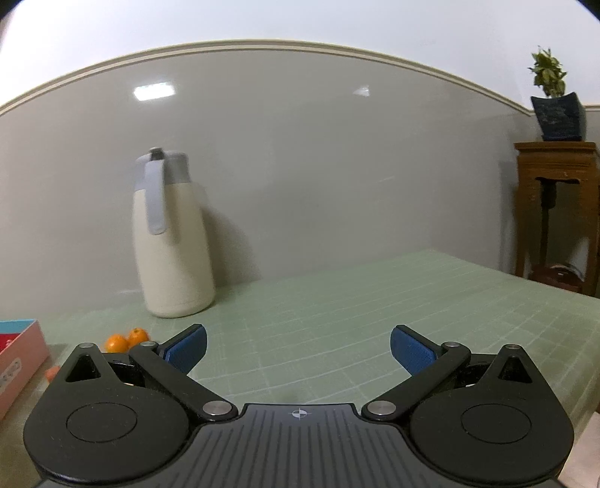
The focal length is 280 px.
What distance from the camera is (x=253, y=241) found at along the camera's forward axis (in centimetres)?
58.1

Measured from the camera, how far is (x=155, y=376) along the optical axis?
0.067 metres

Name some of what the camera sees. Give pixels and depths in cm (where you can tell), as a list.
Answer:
- green grid-patterned table [338,319]: 37.4 cm
- potted plant [558,118]

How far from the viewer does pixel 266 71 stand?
52.3 centimetres

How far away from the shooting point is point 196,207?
434 millimetres

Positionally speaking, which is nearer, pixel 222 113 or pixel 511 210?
pixel 222 113

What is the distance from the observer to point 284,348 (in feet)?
1.033

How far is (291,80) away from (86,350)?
64.0 cm

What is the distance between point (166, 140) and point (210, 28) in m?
0.306

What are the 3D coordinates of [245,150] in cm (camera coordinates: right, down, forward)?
(-10.7, -22.2, 54.5)

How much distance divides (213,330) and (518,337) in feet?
1.299

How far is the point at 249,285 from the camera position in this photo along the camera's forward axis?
551 millimetres

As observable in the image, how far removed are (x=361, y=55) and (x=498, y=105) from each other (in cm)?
61.2

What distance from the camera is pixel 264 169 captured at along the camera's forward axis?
1.844 feet

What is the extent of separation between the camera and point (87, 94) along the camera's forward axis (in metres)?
0.414

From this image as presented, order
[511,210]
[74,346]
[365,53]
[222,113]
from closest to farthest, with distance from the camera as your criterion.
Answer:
[74,346], [222,113], [365,53], [511,210]

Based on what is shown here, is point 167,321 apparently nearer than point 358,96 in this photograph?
Yes

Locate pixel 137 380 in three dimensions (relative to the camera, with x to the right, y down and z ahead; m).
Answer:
(-0.053, 0.041, 0.076)
